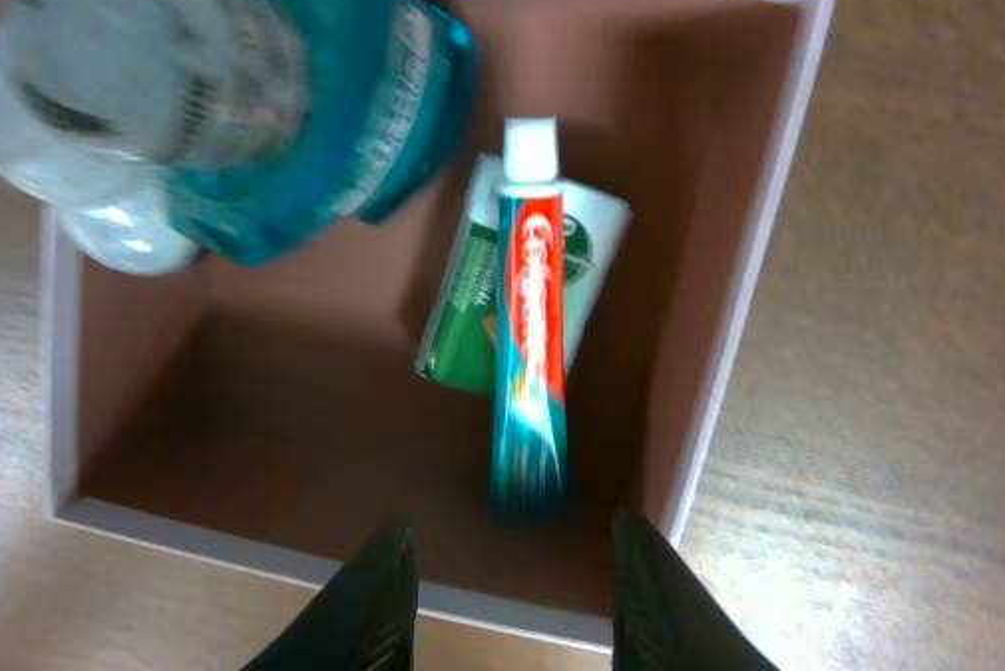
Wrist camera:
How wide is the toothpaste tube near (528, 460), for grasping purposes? around 2.2 centimetres
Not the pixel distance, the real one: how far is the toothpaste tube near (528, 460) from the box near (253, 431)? around 13.1 centimetres
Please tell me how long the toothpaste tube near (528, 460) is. around 14.1 centimetres
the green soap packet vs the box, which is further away the box
